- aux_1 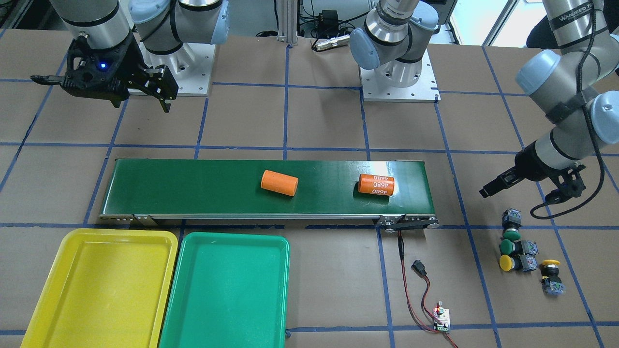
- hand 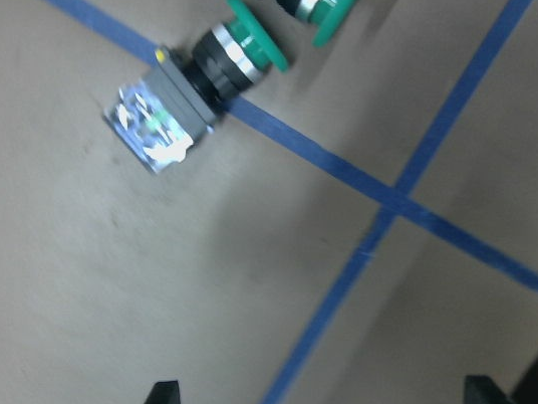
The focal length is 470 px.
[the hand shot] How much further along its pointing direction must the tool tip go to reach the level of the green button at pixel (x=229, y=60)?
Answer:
2.6 inches
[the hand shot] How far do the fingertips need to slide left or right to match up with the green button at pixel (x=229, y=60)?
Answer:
left: 1.4 inches
